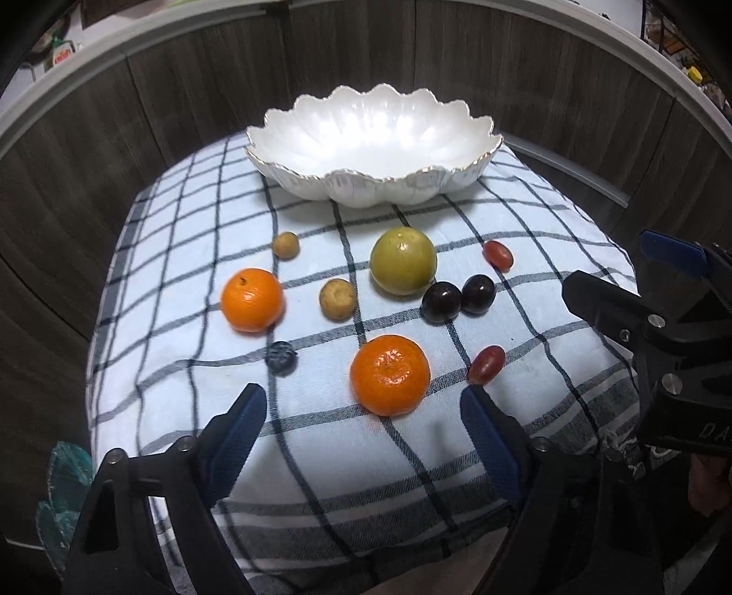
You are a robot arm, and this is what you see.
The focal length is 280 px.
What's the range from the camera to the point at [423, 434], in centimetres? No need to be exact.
15 cm or so.
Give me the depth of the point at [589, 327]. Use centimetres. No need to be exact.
The point at [589, 327] sits about 18 cm away.
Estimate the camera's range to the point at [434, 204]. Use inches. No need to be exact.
It's roughly 10 in from the lens.
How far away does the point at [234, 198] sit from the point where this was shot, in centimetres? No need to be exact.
Roughly 29 cm from the viewpoint.
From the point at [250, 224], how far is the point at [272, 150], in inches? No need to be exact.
Close to 4 in.
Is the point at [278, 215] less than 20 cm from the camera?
no
